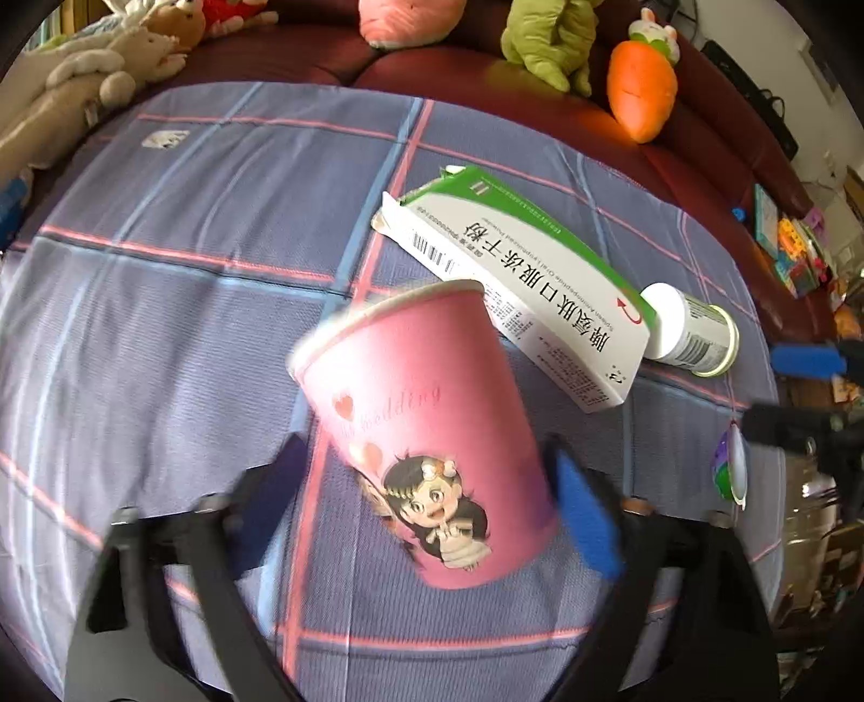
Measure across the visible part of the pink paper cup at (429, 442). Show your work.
Actual size ≈ 5.3 cm
Opposite edges: (354, 468), (524, 410)
Size in the image = √((524 − 354)² + (468 − 410)²) = 180 px
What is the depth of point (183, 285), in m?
0.141
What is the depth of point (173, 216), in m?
0.155
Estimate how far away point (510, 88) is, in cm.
48.4
